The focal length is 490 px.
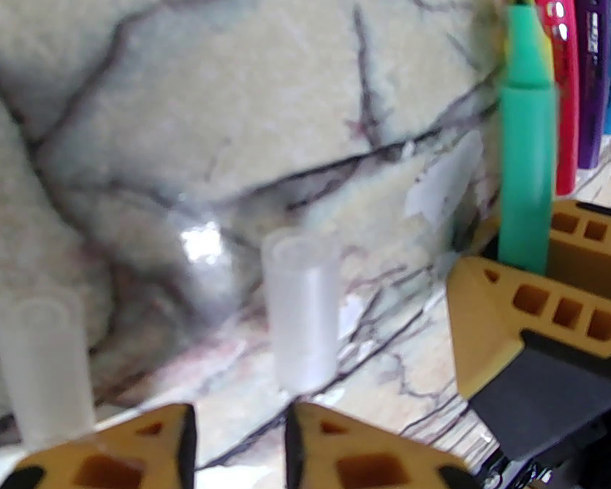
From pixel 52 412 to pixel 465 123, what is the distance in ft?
0.407

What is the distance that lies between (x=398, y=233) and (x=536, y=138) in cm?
4.4

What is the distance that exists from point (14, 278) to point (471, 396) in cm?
12.1

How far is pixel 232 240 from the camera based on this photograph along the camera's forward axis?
0.304ft

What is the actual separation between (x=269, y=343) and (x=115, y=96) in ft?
0.225

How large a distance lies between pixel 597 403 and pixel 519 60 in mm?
87

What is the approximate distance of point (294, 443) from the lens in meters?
0.083

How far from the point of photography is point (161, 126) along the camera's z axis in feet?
0.241

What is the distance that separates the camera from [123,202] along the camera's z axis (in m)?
0.075

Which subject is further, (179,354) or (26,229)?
(179,354)

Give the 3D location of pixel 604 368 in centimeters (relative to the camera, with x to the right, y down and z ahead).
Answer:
(7.3, 3.2, 9.6)

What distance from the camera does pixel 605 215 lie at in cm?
13.5

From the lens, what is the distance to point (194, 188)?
0.270 feet

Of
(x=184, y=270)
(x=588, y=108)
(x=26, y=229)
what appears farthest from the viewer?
(x=588, y=108)

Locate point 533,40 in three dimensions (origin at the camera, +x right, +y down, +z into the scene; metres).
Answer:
(0.058, -0.047, 0.102)

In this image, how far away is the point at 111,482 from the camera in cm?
7.4

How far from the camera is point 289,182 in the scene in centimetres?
9.5

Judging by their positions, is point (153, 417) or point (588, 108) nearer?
point (153, 417)

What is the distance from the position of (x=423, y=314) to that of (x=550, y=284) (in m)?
0.048

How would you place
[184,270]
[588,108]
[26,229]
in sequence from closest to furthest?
[26,229] → [184,270] → [588,108]

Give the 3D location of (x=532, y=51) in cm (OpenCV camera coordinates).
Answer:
(5.7, -4.4, 10.3)

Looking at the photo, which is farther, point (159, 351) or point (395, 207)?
point (395, 207)

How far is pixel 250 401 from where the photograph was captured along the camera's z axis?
0.120 metres
